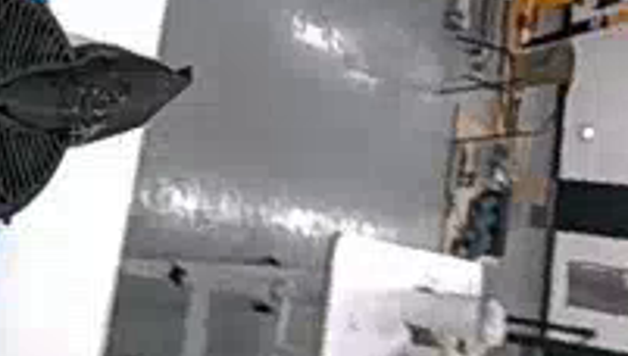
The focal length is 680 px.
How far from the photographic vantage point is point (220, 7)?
200.1 cm

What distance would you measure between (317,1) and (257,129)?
25.10 inches

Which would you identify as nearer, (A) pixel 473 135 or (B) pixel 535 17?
(A) pixel 473 135

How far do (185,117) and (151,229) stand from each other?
328 mm

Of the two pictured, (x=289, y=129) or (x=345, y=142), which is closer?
(x=289, y=129)

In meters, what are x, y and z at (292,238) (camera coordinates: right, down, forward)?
(-0.087, 0.224, 2.593)

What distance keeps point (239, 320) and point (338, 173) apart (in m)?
0.91

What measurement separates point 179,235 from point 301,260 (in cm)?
82.6

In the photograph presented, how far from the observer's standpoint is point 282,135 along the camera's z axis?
2443mm

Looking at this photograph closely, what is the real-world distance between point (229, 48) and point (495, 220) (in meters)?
4.01

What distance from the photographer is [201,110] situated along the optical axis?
197.3 cm

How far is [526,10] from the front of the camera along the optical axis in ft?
19.84

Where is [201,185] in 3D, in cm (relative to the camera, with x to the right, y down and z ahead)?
(-33.7, 2.1, 201.4)

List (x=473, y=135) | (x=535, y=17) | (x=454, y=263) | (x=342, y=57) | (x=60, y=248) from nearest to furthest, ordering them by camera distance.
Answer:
(x=60, y=248), (x=454, y=263), (x=342, y=57), (x=473, y=135), (x=535, y=17)

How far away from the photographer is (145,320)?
1.80m

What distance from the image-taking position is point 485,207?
211.02 inches

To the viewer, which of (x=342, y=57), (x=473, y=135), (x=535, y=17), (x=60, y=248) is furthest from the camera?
(x=535, y=17)

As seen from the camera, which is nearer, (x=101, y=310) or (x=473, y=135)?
(x=101, y=310)

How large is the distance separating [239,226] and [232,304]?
0.25 m

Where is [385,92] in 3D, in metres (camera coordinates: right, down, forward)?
(0.353, -0.433, 3.371)

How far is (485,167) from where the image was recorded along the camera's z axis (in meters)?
5.26

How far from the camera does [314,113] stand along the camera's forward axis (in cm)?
265.8

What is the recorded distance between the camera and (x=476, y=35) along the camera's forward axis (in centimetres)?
478.6
